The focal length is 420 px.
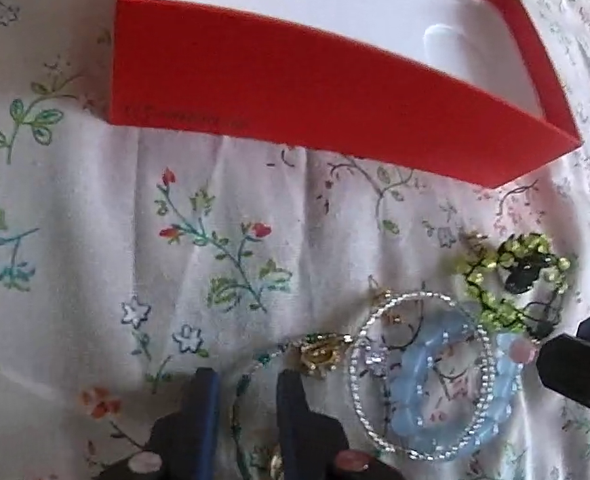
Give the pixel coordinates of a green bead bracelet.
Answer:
[513, 273]

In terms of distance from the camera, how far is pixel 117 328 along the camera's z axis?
4.23 inches

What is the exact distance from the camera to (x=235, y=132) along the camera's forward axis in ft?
0.460

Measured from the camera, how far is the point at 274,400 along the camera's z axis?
12.1 centimetres

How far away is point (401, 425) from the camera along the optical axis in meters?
0.137

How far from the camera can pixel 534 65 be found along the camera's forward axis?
16.6 centimetres

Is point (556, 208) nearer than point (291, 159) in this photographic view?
No

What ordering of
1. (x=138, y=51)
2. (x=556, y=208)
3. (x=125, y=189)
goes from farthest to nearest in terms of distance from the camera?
(x=556, y=208) > (x=125, y=189) > (x=138, y=51)

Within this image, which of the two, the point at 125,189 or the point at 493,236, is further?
the point at 493,236

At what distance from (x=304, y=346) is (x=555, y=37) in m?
0.342

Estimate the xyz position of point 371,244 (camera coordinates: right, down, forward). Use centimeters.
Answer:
(2.8, 0.1, 15.0)

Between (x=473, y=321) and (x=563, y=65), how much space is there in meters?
0.262

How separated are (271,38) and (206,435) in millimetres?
95

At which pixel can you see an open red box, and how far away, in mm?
[330,76], 113 mm

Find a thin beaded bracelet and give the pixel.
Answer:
(255, 442)

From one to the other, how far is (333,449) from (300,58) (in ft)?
0.319

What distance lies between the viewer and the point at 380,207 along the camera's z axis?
157mm

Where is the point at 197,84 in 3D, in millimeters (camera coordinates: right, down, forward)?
(-27, -45, 113)

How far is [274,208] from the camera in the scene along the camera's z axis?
0.458 feet

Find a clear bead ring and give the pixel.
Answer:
(425, 314)

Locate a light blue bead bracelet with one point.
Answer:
(453,394)

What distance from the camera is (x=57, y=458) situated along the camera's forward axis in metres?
0.090
